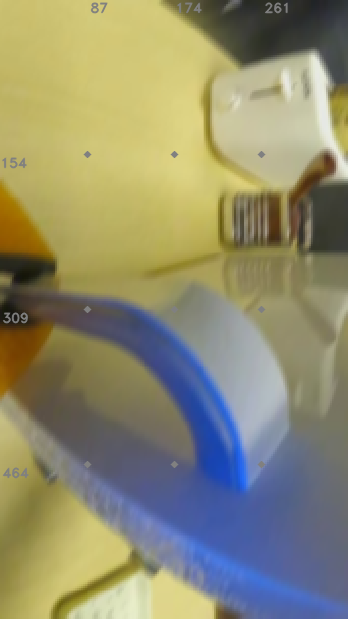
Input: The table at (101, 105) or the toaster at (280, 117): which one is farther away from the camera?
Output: toaster
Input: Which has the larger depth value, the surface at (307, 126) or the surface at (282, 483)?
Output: surface at (307, 126)
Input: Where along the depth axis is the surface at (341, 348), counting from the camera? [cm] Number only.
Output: 11.0
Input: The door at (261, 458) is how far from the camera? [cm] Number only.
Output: 6.7
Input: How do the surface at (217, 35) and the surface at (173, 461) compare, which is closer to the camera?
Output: surface at (173, 461)
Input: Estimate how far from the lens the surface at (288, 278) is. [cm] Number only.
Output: 22.7
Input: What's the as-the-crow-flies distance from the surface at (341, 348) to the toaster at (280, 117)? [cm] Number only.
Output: 31.6
